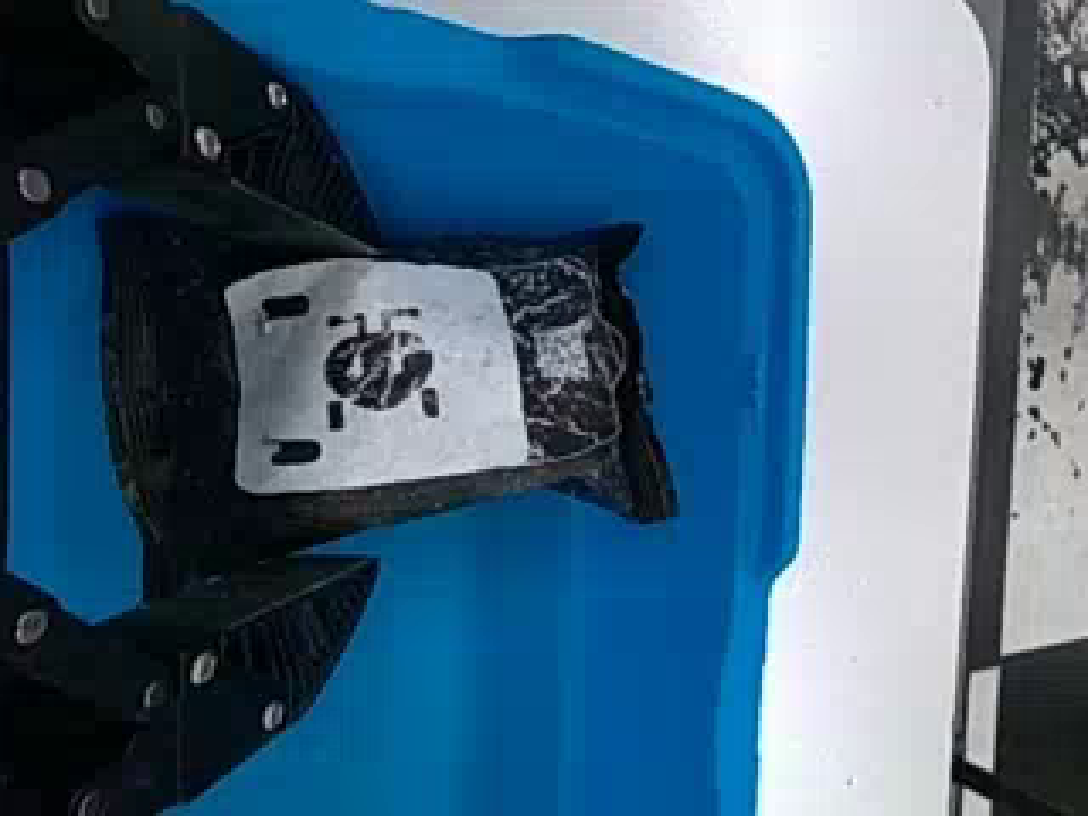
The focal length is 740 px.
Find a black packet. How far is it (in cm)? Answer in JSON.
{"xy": [181, 385], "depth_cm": 16.2}
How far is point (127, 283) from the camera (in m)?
0.159
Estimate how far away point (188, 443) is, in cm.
16.3
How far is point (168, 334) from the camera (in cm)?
16.1
